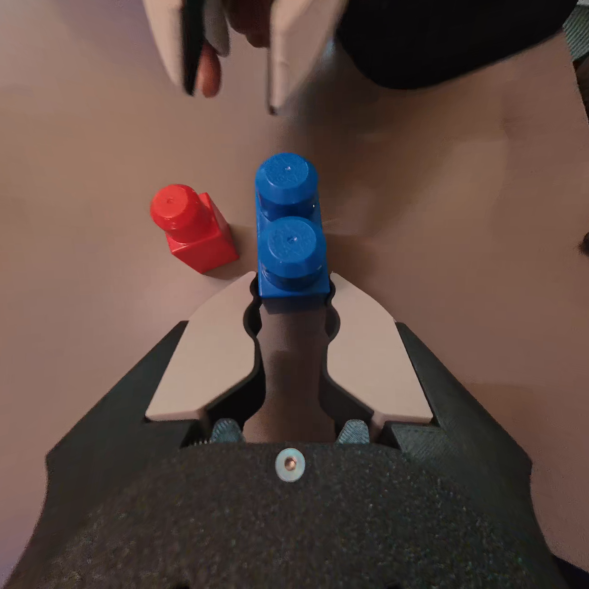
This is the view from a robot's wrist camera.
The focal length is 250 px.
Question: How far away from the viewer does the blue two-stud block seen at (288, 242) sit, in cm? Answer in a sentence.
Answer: In this image, the depth of the blue two-stud block seen at (288, 242) is roughly 9.4 cm.

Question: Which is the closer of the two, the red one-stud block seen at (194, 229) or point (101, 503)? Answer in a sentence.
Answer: Comparing the red one-stud block seen at (194, 229) and point (101, 503), the smaller distance from the camera belongs to point (101, 503).

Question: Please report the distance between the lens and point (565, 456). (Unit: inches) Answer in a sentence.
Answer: The range from the camera to point (565, 456) is 5.5 in.

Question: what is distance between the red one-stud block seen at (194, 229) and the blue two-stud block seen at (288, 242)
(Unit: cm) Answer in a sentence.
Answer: The red one-stud block seen at (194, 229) and the blue two-stud block seen at (288, 242) are 6.6 cm apart.

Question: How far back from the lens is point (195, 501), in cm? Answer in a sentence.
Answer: The distance from the camera to point (195, 501) is 4.4 cm.

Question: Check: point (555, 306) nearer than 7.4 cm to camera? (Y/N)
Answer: N

